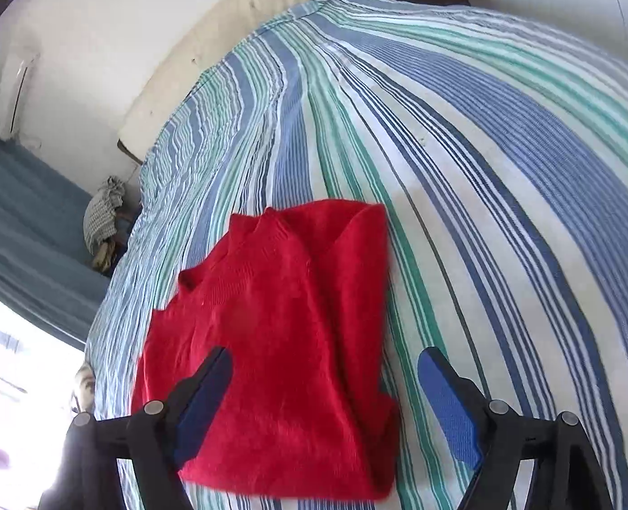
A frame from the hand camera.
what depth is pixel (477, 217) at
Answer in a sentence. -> Pixel (477, 217) appears at a camera distance of 13.7 cm.
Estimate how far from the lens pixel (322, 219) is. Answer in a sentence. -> The range from the camera to pixel (322, 219) is 21.1 cm.
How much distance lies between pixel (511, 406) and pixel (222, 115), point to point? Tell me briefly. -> Straight-line distance, pixel (511, 406) to pixel (222, 115): 120.1 cm.
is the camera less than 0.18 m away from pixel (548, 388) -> Yes
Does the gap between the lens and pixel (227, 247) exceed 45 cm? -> No
